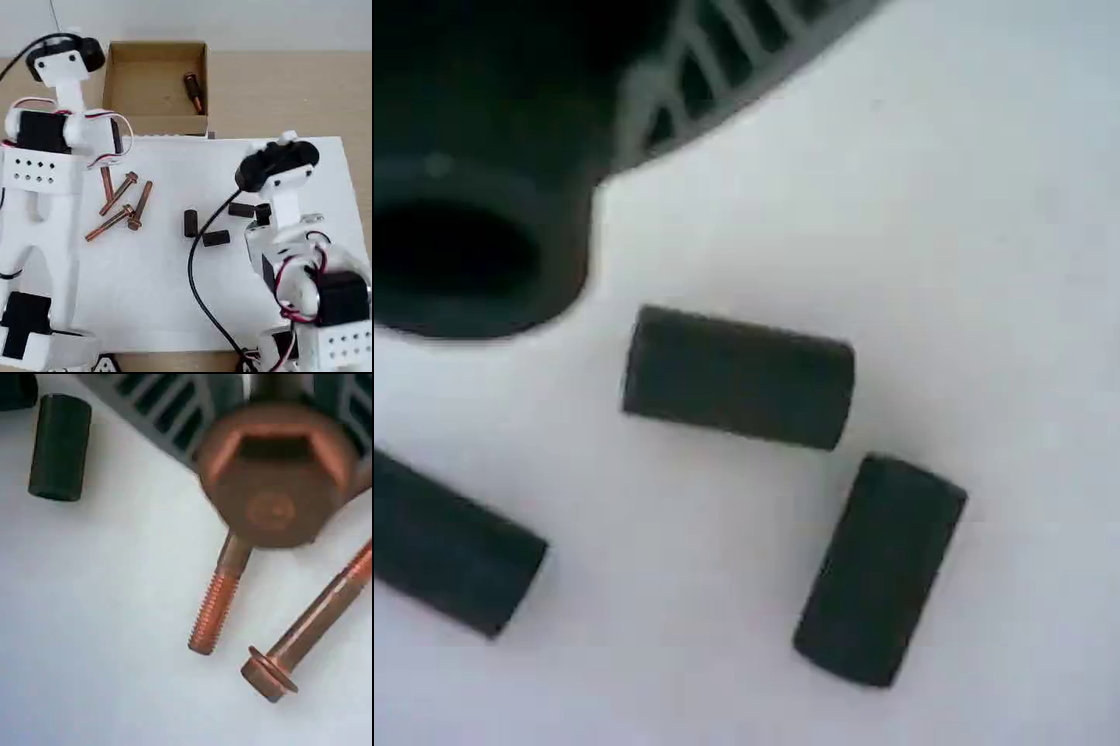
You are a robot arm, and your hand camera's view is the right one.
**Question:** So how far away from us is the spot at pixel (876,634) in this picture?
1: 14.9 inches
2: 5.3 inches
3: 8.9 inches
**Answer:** 3

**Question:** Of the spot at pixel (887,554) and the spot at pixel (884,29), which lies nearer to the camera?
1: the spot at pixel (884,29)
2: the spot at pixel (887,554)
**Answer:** 2

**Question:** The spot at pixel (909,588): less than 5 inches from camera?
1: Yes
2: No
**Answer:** 2

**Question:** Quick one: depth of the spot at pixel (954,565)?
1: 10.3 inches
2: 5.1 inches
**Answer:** 1

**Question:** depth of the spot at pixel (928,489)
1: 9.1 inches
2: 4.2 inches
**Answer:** 1

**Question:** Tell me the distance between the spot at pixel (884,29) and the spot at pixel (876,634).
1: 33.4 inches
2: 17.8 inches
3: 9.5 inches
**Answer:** 3

